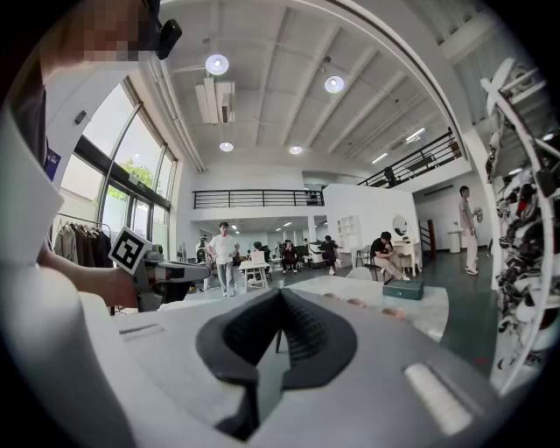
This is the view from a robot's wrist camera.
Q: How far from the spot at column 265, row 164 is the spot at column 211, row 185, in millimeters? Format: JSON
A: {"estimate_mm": 2896}
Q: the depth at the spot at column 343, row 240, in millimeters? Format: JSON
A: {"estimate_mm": 5215}
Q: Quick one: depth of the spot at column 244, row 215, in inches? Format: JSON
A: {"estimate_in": 223.4}
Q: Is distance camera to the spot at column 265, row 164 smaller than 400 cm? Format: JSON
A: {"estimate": false}
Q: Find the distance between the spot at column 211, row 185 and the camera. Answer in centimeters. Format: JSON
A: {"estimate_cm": 566.8}
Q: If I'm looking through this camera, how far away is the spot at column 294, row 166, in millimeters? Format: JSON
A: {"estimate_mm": 6760}
